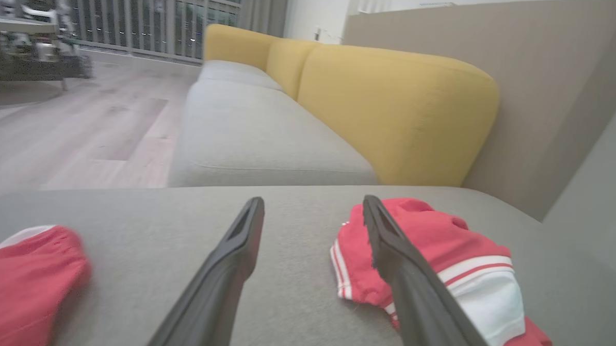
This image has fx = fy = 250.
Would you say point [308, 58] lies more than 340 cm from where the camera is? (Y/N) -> N
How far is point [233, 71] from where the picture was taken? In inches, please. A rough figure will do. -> 74 in
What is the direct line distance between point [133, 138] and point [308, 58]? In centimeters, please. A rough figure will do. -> 111 cm
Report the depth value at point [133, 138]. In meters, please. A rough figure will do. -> 1.40 m
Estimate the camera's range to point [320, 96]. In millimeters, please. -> 1309 mm
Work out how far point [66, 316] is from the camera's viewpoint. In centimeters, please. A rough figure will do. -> 19 cm
